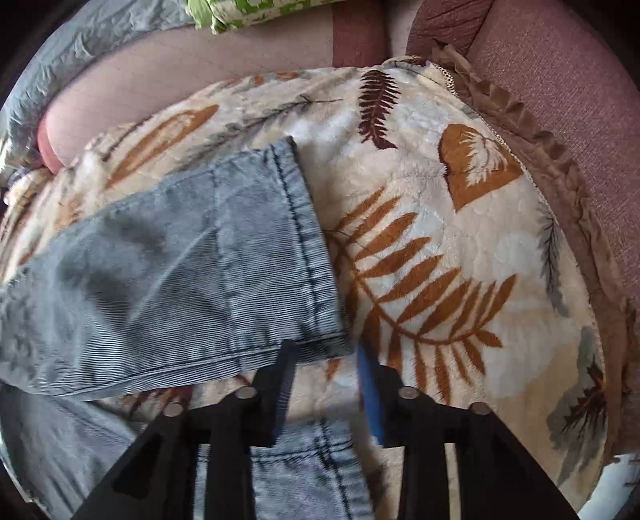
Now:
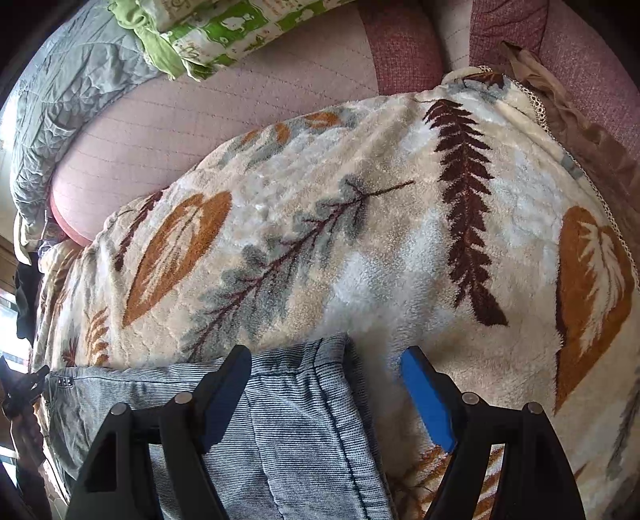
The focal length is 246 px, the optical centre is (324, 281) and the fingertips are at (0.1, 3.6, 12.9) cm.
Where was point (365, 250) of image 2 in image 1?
[307, 119]
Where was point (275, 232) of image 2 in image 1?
[250, 117]
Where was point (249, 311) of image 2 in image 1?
[225, 148]
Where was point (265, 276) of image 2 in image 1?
[239, 133]
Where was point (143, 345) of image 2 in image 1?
[122, 193]
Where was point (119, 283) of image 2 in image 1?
[105, 167]
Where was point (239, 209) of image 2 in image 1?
[223, 110]
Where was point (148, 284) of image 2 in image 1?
[136, 158]
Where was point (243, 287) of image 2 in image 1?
[223, 139]
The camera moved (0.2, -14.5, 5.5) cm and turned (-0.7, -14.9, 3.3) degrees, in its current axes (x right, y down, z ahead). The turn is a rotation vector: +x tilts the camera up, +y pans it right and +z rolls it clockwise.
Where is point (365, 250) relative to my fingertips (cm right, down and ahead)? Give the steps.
In image 1: (307, 119)
Lens distortion: too large to triangulate
Estimated depth ~ 14.6 cm
Right of the camera = (x - centre x) * depth / focal length = (365 - 324) * 14.6 / 246 = 2.4 cm
Down from the camera = (y - centre y) * depth / focal length = (250 - 281) * 14.6 / 246 = -1.8 cm
From the fingertips = (right, down, depth) - fingertips = (2.4, -1.8, 14.6) - (0.1, 3.6, 12.9) = (2.3, -5.4, 1.7) cm
Between the fingers? no
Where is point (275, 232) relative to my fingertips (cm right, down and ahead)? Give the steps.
In image 1: (250, 117)
Lens distortion: too large to triangulate
Estimated depth ~ 17.4 cm
Right of the camera = (x - centre x) * depth / focal length = (275 - 324) * 17.4 / 246 = -3.5 cm
Down from the camera = (y - centre y) * depth / focal length = (232 - 281) * 17.4 / 246 = -3.5 cm
From the fingertips = (right, down, depth) - fingertips = (-3.5, -3.5, 17.4) - (0.1, 3.6, 12.9) = (-3.6, -7.1, 4.5) cm
Between the fingers? no
